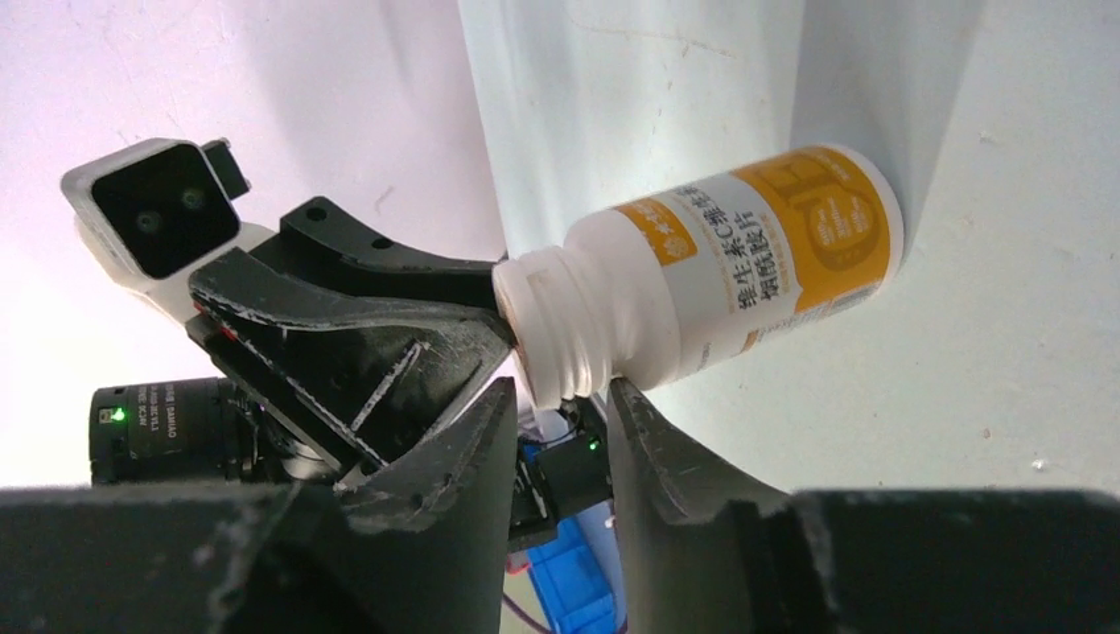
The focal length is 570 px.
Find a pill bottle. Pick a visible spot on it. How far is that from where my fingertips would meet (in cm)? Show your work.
Where the fingertips would meet: at (562, 385), depth ≈ 14.9 cm
Pill bottle: at (690, 271), depth ≈ 13.7 cm
Forward = object depth - fingertip depth = 13.7 - 14.9 = -1.2 cm
Right of the fingertips ≈ 3.1 cm
Down from the fingertips ≈ -2.9 cm
Distance = √(forward² + right² + down²) = √((-1.2)² + 3.1² + (-2.9)²) = 4.4 cm
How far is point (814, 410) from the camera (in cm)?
21.5
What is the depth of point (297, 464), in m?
0.266
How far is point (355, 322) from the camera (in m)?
0.171
